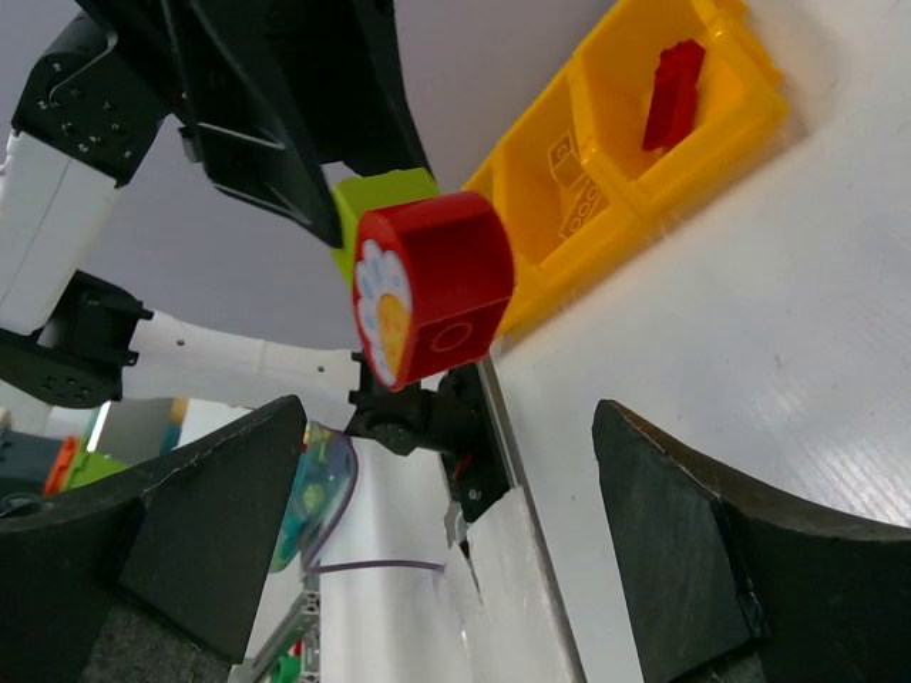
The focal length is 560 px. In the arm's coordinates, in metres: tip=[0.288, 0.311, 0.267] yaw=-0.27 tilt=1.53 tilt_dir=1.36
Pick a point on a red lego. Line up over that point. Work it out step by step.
Red lego: at (434, 276)
Going straight down, the gripper lands at: (898, 551)
Offset right in the picture: about 0.021 m (measured parallel to the ground, though from here the point appears left of the landing spot)
Offset up in the picture: about 0.023 m
Picture right, in the arm's axes = (cos(yaw), sin(yaw)) = (cos(-0.27), sin(-0.27)) = (0.964, -0.267)
Picture up, in the arm's axes = (-sin(yaw), cos(yaw)) = (0.267, 0.964)
Move = offset right * picture right + offset up * picture up = 0.021 * (0.964, -0.267) + 0.023 * (0.267, 0.964) = (0.026, 0.017) m
Goal = tip + move = (0.288, 0.311) + (0.026, 0.017) = (0.314, 0.328) m
Distance to move = sqrt(0.026^2 + 0.017^2) = 0.031 m
Lined up to begin with (within 0.02 m)? 0.031 >= 0.02, so no
